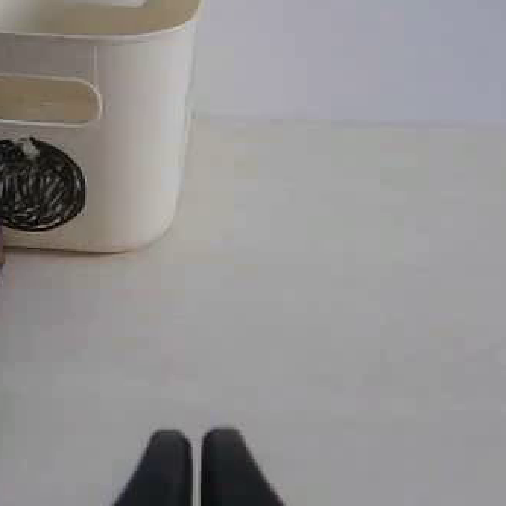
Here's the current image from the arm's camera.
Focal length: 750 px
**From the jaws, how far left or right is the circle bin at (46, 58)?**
Left by 79 mm.

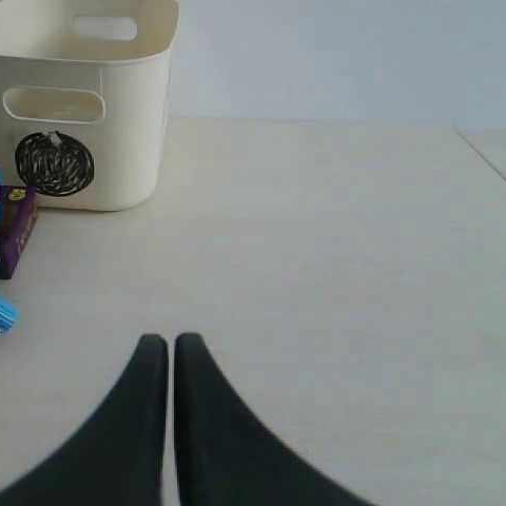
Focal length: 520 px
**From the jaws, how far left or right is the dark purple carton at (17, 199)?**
Left by 129 mm.

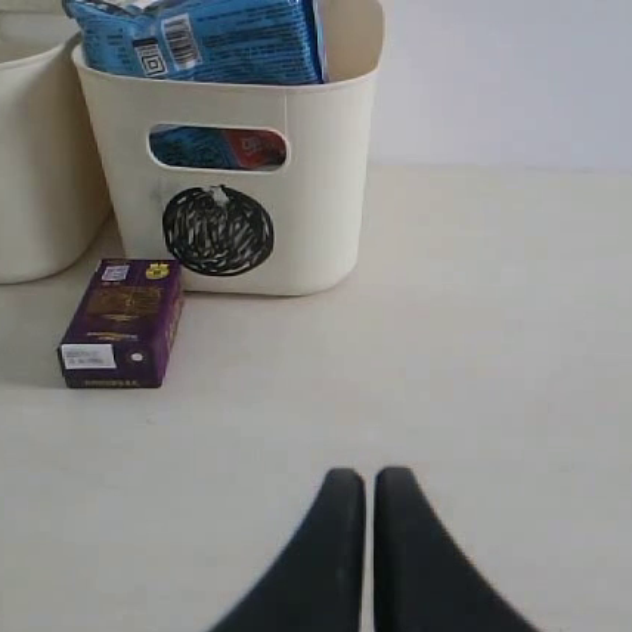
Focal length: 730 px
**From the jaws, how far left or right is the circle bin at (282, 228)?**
Left by 54 mm.

